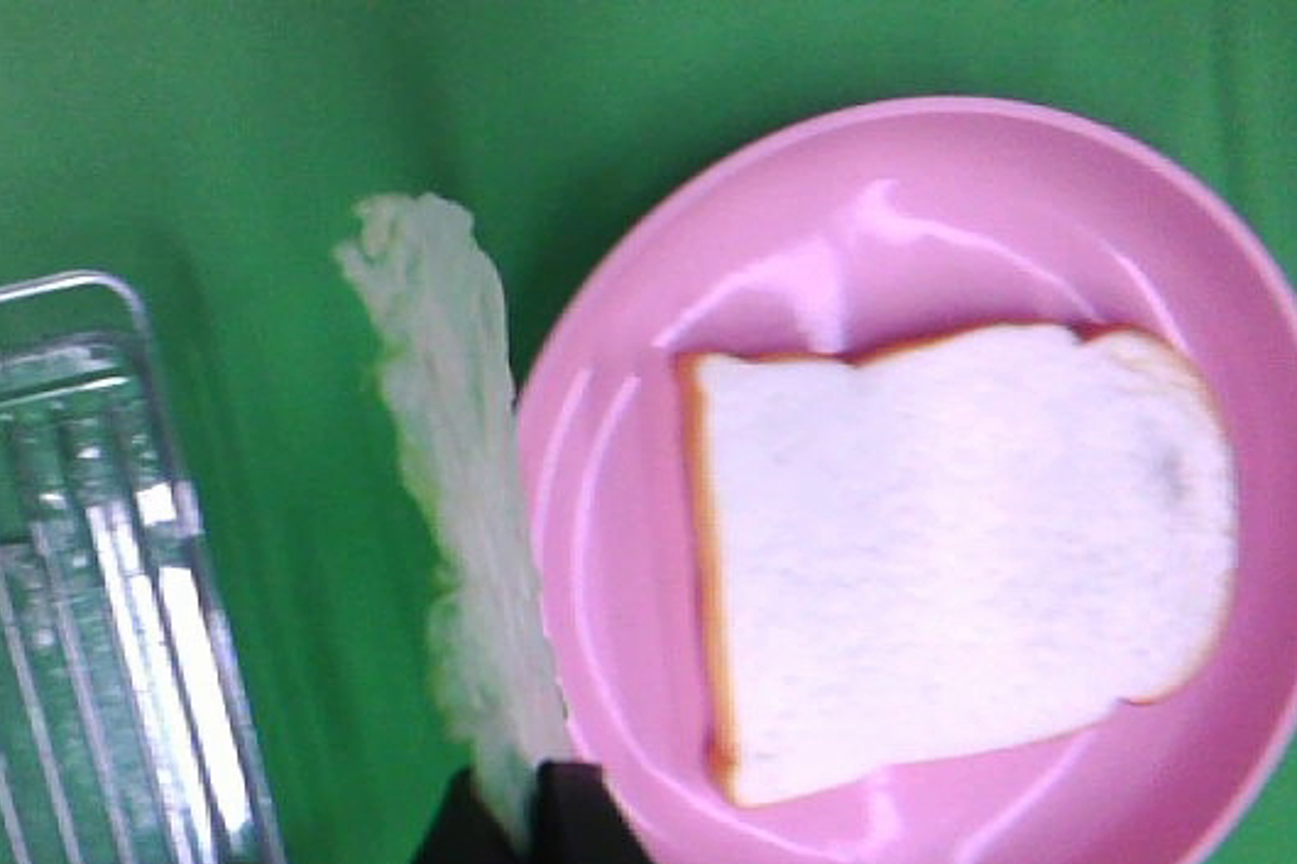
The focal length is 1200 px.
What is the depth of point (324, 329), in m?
0.279
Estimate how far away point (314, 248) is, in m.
0.277
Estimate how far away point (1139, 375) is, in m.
0.283
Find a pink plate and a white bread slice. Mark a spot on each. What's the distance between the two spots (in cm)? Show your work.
Pink plate: at (884, 221), depth ≈ 28.8 cm
White bread slice: at (967, 537), depth ≈ 28.1 cm
Gap in the image plane ≈ 7.7 cm
Depth gap = 28.8 − 28.1 = 0.7 cm
Distance = √(gap in the image plane² + depth gap²) = √(7.7² + 0.7²) = 7.7 cm
